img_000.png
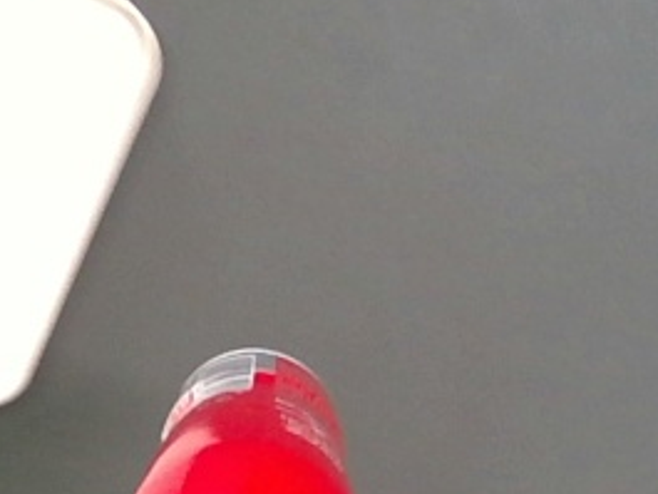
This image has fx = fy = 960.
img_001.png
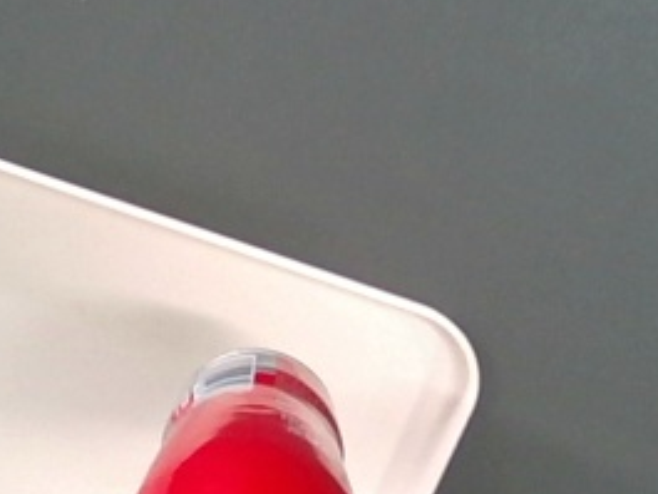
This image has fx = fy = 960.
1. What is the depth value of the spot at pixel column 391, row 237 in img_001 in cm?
38.2 centimetres
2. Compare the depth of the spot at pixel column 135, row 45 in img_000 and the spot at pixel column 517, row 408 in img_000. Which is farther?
the spot at pixel column 517, row 408 in img_000
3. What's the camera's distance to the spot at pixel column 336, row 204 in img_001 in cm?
37.8 centimetres
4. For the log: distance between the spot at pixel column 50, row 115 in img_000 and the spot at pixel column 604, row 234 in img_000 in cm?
35.6 centimetres
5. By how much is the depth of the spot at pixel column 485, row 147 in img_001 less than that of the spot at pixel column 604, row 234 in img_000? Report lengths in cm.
26.4 centimetres
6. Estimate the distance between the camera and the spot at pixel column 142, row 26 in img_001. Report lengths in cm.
35.9 centimetres
